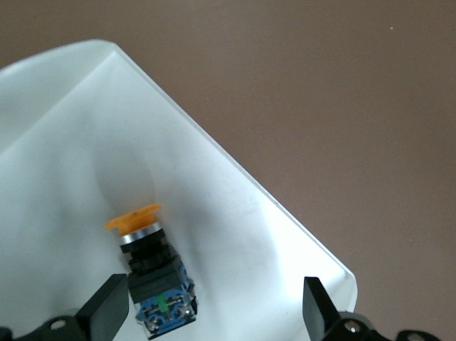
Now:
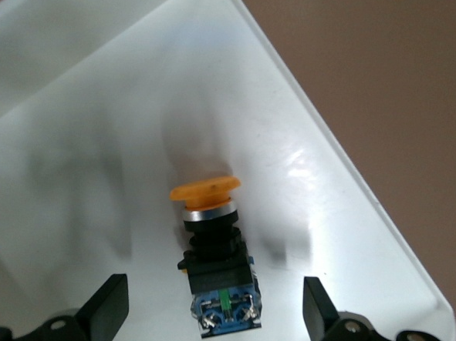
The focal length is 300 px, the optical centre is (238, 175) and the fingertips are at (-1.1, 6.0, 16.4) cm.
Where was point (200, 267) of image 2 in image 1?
[137, 280]
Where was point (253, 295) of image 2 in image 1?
[184, 295]
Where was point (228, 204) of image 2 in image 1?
[153, 225]
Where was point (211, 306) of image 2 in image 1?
[153, 311]
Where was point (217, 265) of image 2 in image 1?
[150, 275]
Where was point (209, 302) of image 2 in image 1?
[150, 308]
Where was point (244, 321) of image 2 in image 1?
[181, 318]
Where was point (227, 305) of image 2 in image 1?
[164, 308]
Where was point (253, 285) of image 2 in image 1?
[182, 287]
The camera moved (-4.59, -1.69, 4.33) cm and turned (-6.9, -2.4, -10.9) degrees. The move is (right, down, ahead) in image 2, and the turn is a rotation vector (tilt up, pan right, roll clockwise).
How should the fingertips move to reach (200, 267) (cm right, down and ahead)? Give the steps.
Same point in image 1: (137, 280)
Lens distortion: small
With the camera's turn undone = (137, 280) rotated by (6.9, 2.4, 10.9) degrees = (140, 221)
Parallax in x = 140 - 200 = -60 px
Pixels from centre = 140 - 238 = -98 px
Depth = (focal length * move right - pixels from centre * move ahead) / parallax = (300 * (-4.59) - (-98) * 4.33) / (-60) = (-1377 - (-424.34)) / (-60) = -952.66 / (-60) = 15.9 cm
Right of the camera = (x - centre x) * depth / focal length = (200 - 238) * 15.9 / 300 = -2.0 cm
Down from the camera = (y - centre y) * depth / focal length = (267 - 175) * 15.9 / 300 = 4.9 cm
Offset = (right, down, depth) - fingertips = (-2.0, 4.9, 15.9) - (-1.1, 6.0, 16.4) = (-0.9, -1.1, -0.5) cm
Between the fingers? maybe
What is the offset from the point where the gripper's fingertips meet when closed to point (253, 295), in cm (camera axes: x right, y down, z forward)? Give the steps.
Same point in image 1: (184, 295)
Lens distortion: small
With the camera's turn undone = (184, 295) rotated by (6.9, 2.4, 10.9) degrees = (181, 244)
Parallax in x = 181 - 253 = -72 px
Pixels from centre = 181 - 238 = -57 px
Depth = (focal length * move right - pixels from centre * move ahead) / parallax = (300 * (-4.59) - (-57) * 4.33) / (-72) = (-1377 - (-246.81)) / (-72) = -1130.19 / (-72) = 15.7 cm
Right of the camera = (x - centre x) * depth / focal length = (253 - 238) * 15.7 / 300 = 0.8 cm
Down from the camera = (y - centre y) * depth / focal length = (295 - 175) * 15.7 / 300 = 6.3 cm
Offset = (right, down, depth) - fingertips = (0.8, 6.3, 15.7) - (-1.1, 6.0, 16.4) = (1.9, 0.3, -0.7) cm
Between the fingers? yes
